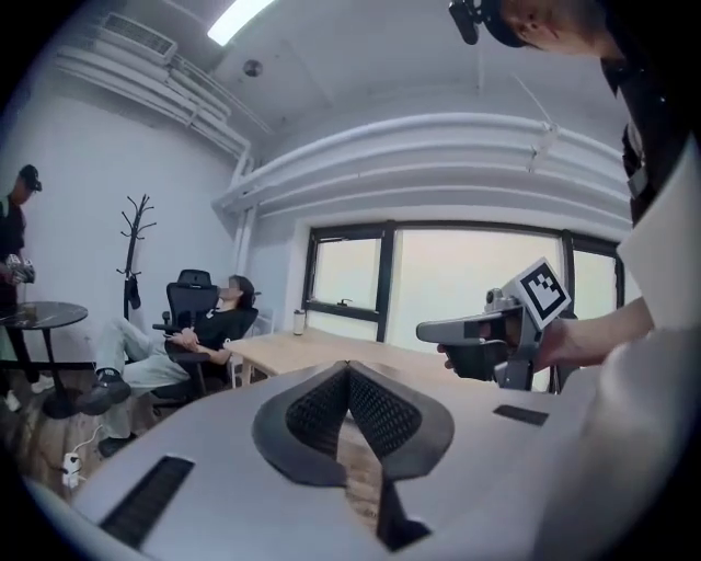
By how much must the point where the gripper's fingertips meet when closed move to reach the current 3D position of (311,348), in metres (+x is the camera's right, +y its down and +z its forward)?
(-0.228, 0.350, 0.813)

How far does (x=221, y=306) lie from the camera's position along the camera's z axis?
1.099 metres

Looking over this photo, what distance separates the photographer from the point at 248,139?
1.528m

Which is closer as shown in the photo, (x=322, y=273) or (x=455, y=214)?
(x=455, y=214)

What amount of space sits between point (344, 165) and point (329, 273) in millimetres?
1042

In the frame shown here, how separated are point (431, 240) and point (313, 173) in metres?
1.087

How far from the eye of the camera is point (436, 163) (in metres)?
0.834

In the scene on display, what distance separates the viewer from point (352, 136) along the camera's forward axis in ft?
2.506

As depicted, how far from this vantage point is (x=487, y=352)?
13.7cm

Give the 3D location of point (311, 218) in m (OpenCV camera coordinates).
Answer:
(-0.361, -0.604, 1.522)

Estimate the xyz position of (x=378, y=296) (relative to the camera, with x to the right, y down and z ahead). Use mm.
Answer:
(261, 138, 1445)

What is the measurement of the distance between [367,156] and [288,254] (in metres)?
1.123

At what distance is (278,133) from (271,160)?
402mm

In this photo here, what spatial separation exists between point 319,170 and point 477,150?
3.370 feet

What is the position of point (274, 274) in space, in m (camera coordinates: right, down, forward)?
(-0.778, -0.067, 1.638)

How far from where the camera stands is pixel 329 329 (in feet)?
5.508

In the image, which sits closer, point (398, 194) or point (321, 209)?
point (398, 194)

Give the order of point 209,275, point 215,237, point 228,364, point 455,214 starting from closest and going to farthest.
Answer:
1. point 228,364
2. point 455,214
3. point 209,275
4. point 215,237

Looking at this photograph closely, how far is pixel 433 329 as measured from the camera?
15.8 centimetres

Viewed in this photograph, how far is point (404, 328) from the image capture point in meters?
1.364

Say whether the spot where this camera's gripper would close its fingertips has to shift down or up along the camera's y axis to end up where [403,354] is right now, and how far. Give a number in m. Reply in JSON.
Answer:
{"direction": "down", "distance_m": 0.402}

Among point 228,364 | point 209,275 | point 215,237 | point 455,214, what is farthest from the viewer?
point 215,237

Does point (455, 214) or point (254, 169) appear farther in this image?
point (254, 169)

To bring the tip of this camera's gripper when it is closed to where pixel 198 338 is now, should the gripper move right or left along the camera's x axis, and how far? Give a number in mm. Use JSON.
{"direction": "left", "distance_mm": 1001}

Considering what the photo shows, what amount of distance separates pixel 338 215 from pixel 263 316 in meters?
1.204

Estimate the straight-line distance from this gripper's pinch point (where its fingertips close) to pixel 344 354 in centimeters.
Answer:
86.2

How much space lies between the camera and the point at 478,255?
1.115 meters
